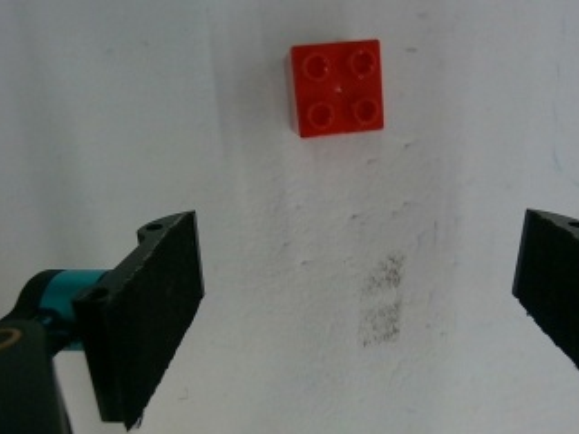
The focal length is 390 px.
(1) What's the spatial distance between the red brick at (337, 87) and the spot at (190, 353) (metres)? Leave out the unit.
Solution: 0.152
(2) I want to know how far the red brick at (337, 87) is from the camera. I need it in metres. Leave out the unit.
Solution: 0.137
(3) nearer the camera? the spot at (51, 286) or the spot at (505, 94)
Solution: spot at (51, 286)
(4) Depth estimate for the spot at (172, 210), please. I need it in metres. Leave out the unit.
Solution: 0.186
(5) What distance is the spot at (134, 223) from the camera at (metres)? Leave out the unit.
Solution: 0.186
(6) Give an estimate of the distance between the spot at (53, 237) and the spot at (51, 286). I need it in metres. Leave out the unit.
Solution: 0.123
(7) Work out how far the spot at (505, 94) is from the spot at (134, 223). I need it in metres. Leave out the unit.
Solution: 0.187
